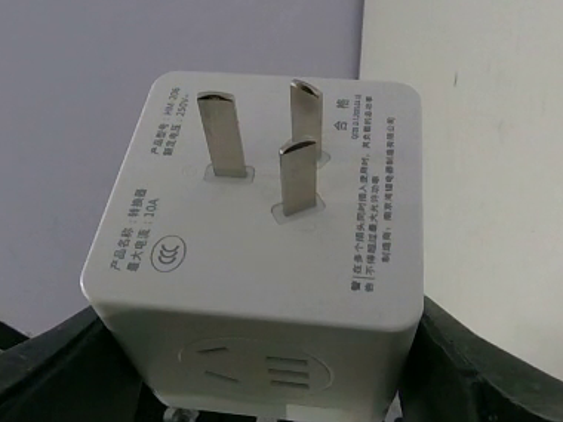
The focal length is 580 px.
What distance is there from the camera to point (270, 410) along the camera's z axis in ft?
0.437

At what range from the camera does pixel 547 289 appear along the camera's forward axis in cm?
39.7

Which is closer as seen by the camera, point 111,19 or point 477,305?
point 477,305

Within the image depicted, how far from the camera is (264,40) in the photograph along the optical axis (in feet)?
2.263

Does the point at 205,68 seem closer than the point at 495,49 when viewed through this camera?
No

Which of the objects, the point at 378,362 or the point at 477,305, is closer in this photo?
the point at 378,362

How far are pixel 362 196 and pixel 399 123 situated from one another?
2.1cm

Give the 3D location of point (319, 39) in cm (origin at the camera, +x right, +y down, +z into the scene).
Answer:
(4.6, -20.7, 70.6)

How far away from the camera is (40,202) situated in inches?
25.94

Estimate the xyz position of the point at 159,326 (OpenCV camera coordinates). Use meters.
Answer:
(-0.022, 0.021, 0.104)

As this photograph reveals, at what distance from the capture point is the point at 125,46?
65.3 centimetres

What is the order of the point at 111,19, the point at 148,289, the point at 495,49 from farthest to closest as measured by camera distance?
the point at 111,19 > the point at 495,49 > the point at 148,289

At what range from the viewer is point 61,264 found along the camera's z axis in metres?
0.677

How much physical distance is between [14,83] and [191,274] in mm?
614

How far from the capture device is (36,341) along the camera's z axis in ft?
0.334

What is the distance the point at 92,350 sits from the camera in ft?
0.344

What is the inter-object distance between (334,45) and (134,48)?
23.6 centimetres

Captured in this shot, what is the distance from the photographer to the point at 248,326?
3.89 inches

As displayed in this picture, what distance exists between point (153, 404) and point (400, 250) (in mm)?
184

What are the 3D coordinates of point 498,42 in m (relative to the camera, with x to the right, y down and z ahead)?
(0.169, -0.132, 0.452)

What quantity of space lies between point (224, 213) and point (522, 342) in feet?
1.238

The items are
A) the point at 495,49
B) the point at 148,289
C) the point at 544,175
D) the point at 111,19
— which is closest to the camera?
the point at 148,289

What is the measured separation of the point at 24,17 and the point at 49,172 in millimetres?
167
